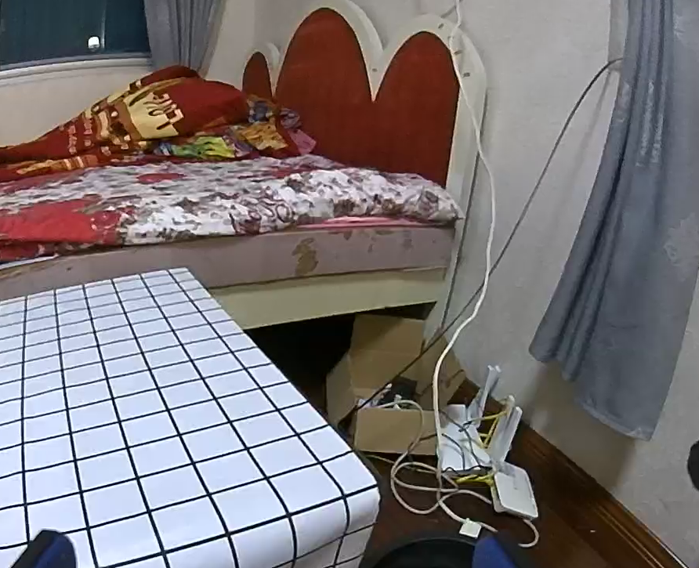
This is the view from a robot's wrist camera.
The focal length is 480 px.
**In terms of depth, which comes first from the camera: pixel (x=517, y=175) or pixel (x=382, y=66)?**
pixel (x=517, y=175)

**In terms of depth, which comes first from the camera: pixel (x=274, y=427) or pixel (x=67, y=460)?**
pixel (x=67, y=460)

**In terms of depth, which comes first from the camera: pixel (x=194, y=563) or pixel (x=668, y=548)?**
pixel (x=194, y=563)

